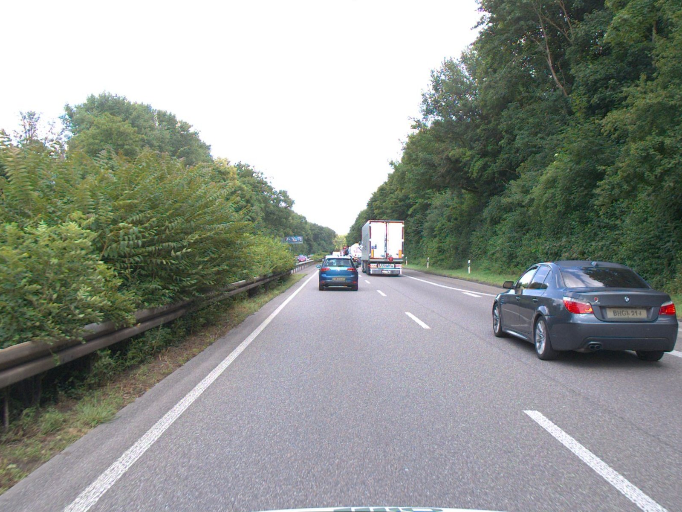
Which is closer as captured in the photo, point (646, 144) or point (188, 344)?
point (188, 344)

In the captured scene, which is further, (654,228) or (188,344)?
(654,228)

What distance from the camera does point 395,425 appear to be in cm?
633

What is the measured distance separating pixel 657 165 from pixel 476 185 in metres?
40.3

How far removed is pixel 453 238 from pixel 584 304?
55536 mm

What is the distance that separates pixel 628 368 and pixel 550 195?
81.9 feet

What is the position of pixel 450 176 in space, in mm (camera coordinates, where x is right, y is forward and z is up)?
(8924, 55738, 6180)

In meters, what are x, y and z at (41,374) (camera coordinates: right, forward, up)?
(-2.64, 6.12, -0.99)

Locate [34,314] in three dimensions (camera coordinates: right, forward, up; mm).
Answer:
(-2667, 6040, -486)

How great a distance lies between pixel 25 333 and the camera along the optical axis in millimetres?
5999

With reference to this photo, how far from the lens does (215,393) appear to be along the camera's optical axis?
7712 millimetres

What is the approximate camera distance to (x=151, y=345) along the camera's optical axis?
9.68 metres

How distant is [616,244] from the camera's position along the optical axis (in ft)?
89.5

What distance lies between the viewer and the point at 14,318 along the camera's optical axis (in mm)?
6065

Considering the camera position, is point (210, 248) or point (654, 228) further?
point (654, 228)

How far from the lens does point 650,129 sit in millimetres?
21173

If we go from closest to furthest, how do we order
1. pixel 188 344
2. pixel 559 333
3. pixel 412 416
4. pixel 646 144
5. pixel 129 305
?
pixel 412 416, pixel 129 305, pixel 559 333, pixel 188 344, pixel 646 144

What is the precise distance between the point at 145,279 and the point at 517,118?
3498 centimetres

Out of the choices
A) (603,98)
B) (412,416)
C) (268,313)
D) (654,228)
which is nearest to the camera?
(412,416)

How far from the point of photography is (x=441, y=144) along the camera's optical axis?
57066 millimetres

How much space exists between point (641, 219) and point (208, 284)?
19.5 m

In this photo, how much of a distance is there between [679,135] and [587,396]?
48.9 ft

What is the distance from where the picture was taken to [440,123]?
2323 inches
